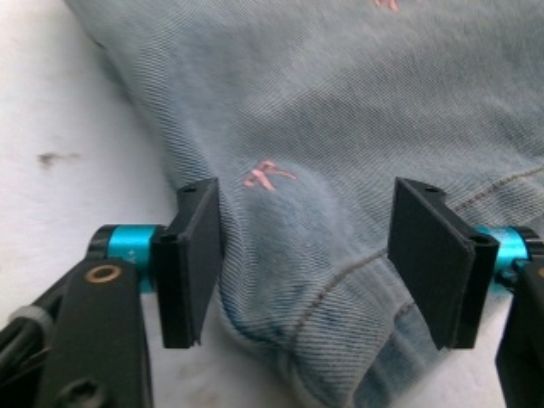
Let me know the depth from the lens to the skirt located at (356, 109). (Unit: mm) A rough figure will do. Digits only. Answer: 147
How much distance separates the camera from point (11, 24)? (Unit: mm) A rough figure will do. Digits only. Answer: 180
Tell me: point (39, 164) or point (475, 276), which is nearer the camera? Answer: point (475, 276)
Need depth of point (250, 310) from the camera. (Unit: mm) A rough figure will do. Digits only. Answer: 90
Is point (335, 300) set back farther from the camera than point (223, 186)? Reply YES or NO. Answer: NO.
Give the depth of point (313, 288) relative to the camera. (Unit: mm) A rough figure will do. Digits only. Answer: 91
